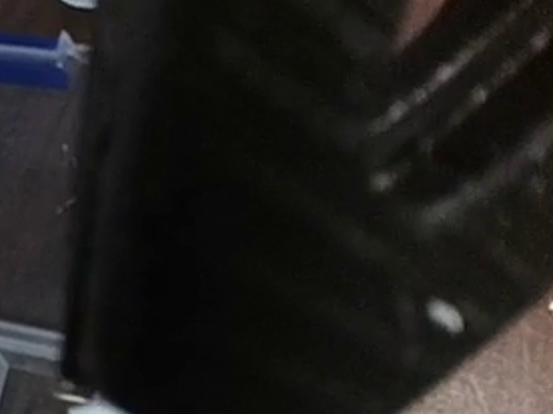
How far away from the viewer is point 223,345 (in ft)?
0.104

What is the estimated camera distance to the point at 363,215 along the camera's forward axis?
3.1 centimetres

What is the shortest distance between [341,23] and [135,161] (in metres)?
0.011

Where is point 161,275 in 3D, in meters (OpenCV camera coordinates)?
(-0.005, 0.003, 0.031)

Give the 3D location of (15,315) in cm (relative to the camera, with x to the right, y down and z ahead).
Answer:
(-6.2, 2.5, 14.9)

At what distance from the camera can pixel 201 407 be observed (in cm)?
3.3

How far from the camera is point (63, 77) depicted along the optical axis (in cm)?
15.5

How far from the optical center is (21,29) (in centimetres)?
19.8

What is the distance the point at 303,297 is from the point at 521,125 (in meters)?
0.015

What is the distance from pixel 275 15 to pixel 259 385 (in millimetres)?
18

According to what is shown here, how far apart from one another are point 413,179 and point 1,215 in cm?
15.1

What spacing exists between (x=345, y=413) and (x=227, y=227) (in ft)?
0.042

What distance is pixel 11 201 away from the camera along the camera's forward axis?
16.5cm

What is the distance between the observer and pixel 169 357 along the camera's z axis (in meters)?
0.031

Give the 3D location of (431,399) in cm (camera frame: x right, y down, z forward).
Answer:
(3.8, 4.5, 15.5)

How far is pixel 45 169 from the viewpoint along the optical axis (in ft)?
0.563

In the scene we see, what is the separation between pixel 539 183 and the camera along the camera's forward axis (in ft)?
0.109
